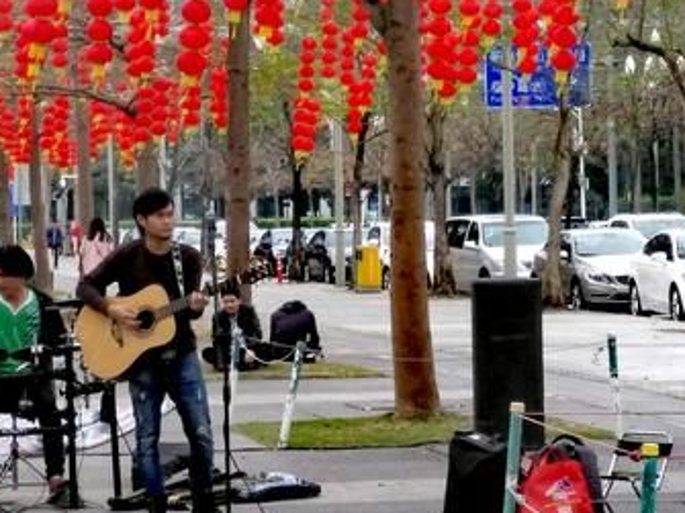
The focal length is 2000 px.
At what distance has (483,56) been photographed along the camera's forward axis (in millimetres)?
25336

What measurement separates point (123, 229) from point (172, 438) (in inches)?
2353

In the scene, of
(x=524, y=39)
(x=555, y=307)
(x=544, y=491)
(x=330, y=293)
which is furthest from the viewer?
(x=330, y=293)

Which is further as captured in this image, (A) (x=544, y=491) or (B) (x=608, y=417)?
(B) (x=608, y=417)

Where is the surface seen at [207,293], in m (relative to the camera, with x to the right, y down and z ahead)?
(-0.77, 0.21, 11.43)

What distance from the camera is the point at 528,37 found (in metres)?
20.2

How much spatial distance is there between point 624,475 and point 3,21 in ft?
34.4

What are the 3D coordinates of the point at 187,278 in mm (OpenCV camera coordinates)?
(-878, 127, 11279)

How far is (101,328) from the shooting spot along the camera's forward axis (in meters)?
11.2

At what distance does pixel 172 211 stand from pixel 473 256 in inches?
1212

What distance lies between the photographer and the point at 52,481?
12.3 m

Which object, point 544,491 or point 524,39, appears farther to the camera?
point 524,39

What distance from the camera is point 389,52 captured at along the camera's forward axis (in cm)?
1616

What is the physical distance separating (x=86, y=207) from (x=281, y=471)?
23569 millimetres

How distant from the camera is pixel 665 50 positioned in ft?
97.1

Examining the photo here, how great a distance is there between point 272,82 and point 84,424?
33.4 metres

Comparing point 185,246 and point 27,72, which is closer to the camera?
point 185,246

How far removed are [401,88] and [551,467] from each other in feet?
19.9

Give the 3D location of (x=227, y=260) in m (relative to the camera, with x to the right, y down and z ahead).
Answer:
(-1.27, 0.05, 22.17)

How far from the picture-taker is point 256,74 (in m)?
47.8

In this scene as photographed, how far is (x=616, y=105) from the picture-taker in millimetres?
48097

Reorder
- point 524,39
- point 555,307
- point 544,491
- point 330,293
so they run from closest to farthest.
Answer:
point 544,491 → point 524,39 → point 555,307 → point 330,293

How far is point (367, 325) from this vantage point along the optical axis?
109 ft
